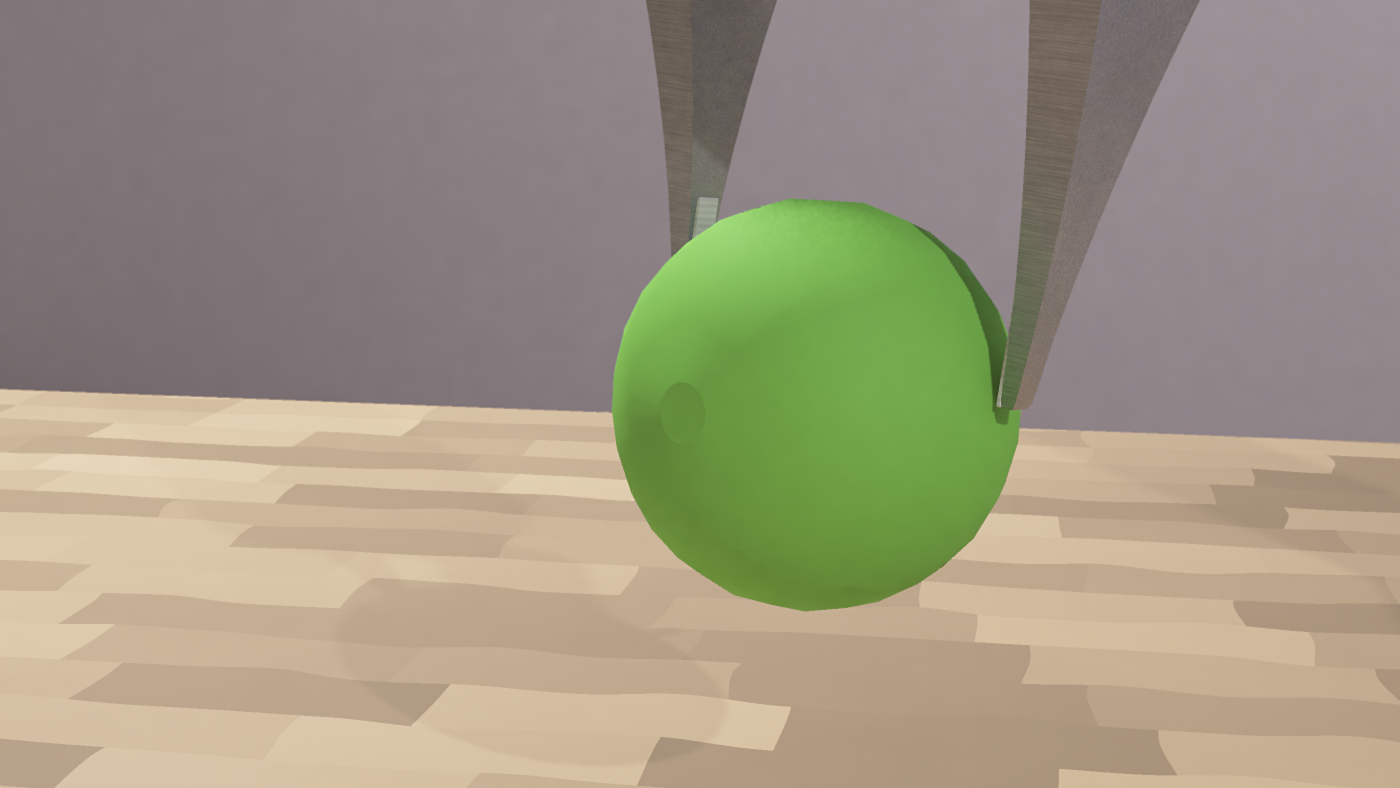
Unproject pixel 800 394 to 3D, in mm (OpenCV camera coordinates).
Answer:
(17, 0, 324)

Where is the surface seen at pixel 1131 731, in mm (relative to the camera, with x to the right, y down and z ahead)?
(100, 78, 444)

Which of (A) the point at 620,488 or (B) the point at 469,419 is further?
(B) the point at 469,419

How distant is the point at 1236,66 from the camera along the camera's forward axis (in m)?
2.746

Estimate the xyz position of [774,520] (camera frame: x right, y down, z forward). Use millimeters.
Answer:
(13, 22, 330)

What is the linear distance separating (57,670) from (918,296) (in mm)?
265

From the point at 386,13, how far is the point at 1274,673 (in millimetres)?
3049

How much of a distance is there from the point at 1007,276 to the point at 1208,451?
7.414ft

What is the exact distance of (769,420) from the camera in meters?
0.325

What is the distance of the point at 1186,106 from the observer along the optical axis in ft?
9.144

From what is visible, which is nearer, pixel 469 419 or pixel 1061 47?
pixel 1061 47

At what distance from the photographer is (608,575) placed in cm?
56.3

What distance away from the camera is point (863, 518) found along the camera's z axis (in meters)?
0.328

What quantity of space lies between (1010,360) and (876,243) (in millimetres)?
31

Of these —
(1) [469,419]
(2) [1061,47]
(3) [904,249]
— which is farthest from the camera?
(1) [469,419]

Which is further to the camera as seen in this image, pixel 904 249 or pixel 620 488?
pixel 620 488

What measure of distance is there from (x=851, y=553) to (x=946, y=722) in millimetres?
130

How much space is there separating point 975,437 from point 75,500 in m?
0.406

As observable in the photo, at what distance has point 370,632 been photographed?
1.680 ft

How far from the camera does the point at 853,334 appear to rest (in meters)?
0.325

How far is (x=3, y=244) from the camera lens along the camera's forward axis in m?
3.856

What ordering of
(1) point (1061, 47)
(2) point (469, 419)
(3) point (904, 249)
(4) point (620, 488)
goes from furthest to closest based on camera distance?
(2) point (469, 419), (4) point (620, 488), (3) point (904, 249), (1) point (1061, 47)

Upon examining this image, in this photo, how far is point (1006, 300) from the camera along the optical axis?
2.959m
